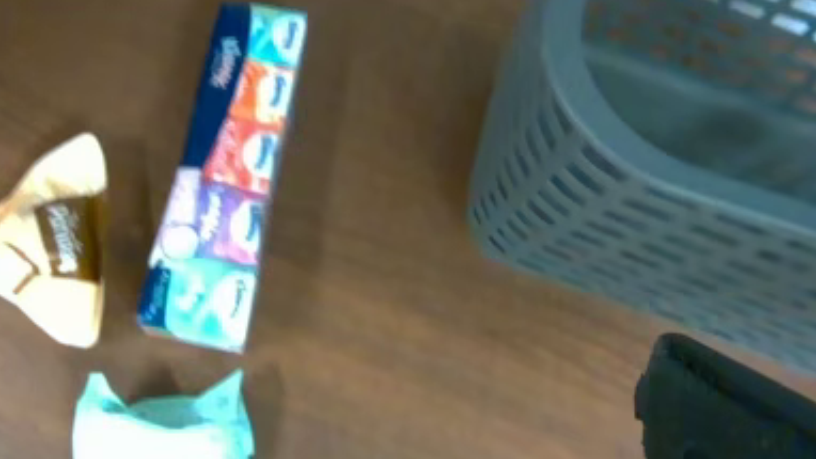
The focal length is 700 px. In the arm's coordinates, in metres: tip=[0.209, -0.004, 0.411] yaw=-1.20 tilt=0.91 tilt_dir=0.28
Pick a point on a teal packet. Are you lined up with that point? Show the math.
Teal packet: pixel (186, 436)
Going straight down, the gripper lands at: (231, 445)
Gap right in the picture ~ -0.028 m
Gap up in the picture ~ 0.005 m
Picture right, in the arm's axes = (cos(yaw), sin(yaw)) = (cos(-1.20), sin(-1.20)) = (0.362, -0.932)
Picture up, in the arm's axes = (-sin(yaw), cos(yaw)) = (0.932, 0.362)
Move = gap right * picture right + gap up * picture up = -0.028 * (0.362, -0.932) + 0.005 * (0.932, 0.362) = (-0.005, 0.028) m
New position = tip + move = (0.209, -0.004) + (-0.005, 0.028) = (0.204, 0.024) m
Length of the move = sqrt((-0.005)**2 + 0.028**2) = 0.028 m
Lined up (within 0.02 m)? 0.028 >= 0.02, so no
